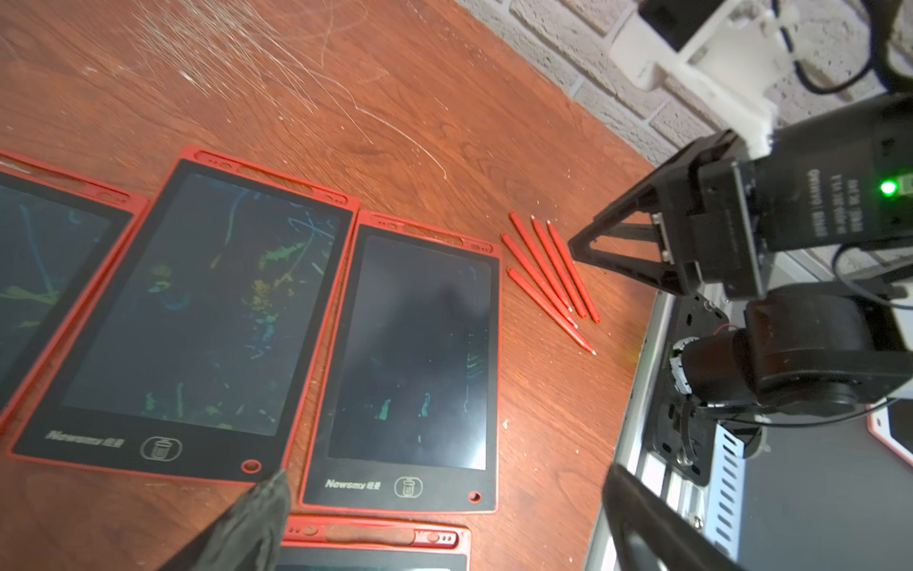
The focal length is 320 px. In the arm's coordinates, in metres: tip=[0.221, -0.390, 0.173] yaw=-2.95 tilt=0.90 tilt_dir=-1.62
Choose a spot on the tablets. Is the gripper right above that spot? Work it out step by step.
Tablets: at (415, 356)
Where the gripper would land: (389, 452)
Gap right in the image ≈ 0.016 m
Gap up in the image ≈ 0.066 m
Image right, in the arm's axes = (cos(yaw), sin(yaw)) = (cos(-2.95), sin(-2.95)) = (-0.982, -0.190)
Image up, in the arm's axes = (-sin(yaw), cos(yaw)) = (0.190, -0.982)
Move = gap right × image right + gap up × image up = 0.016 × (-0.982, -0.190) + 0.066 × (0.190, -0.982) = (-0.003, -0.068) m
New position = tip + move = (0.221, -0.390) + (-0.003, -0.068) = (0.218, -0.458) m
Length of the move = √((-0.003)² + (-0.068)²) = 0.068 m
Lined up (within 0.02 m)? 0.068 ≥ 0.02, so no
